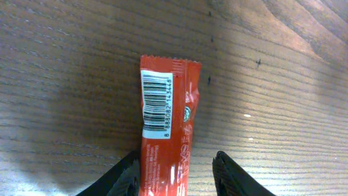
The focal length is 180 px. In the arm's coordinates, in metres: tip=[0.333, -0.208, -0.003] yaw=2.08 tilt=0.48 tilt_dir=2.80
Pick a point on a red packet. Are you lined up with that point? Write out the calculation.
Red packet: pixel (165, 125)
Spot straight below the gripper: (173, 160)
Offset right in the image ≈ -0.006 m
Offset up in the image ≈ 0.022 m
Image right, in the arm's axes = (cos(yaw), sin(yaw)) = (cos(2.08), sin(2.08)) = (-0.487, 0.873)
Image up, in the arm's axes = (-sin(yaw), cos(yaw)) = (-0.873, -0.487)
Move = offset right * image right + offset up * image up = -0.006 * (-0.487, 0.873) + 0.022 * (-0.873, -0.487) = (-0.016, -0.016) m
Goal = tip + move = (0.333, -0.208) + (-0.016, -0.016) = (0.317, -0.224) m
Distance to move = sqrt((-0.016)^2 + (-0.016)^2) = 0.023 m
Lined up (within 0.02 m)? 0.023 >= 0.02, so no
